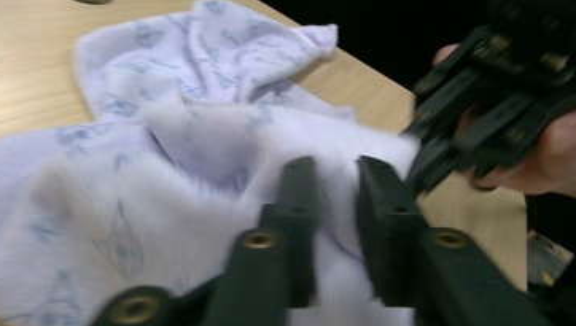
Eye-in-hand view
Question: distance from camera to pixel x=350, y=213? Report lengths in m. Roughly is fine.
Answer: I'd say 0.11m.

Question: distance from camera to pixel x=186, y=118? Report lengths in m. Roughly is fine.
Answer: I'd say 0.16m.

Question: distance from camera to pixel x=352, y=42? Report lengths in m. Roughly is fine.
Answer: I'd say 0.63m.

Question: distance from camera to pixel x=288, y=225? Report lengths in m. Roughly is fine.
Answer: I'd say 0.08m.

Question: distance from camera to pixel x=37, y=16? Report lengths in m. Roughly is fine.
Answer: I'd say 0.32m.

